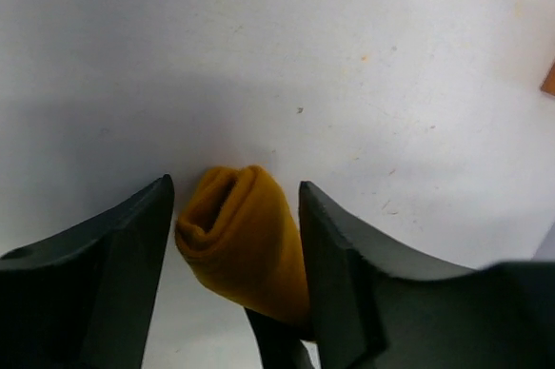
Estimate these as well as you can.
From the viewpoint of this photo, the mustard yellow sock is 0.134 meters away.
